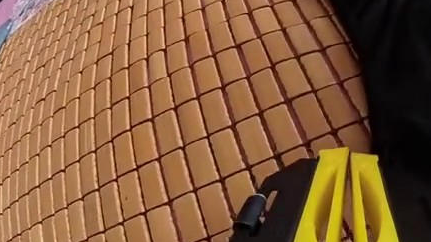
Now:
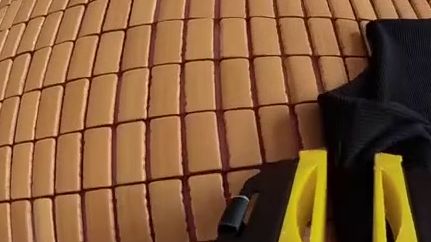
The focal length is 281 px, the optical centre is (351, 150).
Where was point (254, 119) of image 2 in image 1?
out of view
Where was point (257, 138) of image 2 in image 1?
out of view
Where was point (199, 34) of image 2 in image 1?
out of view
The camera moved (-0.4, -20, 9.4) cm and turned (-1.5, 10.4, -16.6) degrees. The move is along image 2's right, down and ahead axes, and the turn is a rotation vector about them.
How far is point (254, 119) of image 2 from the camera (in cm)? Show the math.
Same point in image 1: out of view, so can't triangulate
Estimated depth ≈ 18.1 cm
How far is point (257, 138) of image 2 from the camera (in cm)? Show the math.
Same point in image 1: out of view, so can't triangulate
Estimated depth ≈ 17.8 cm
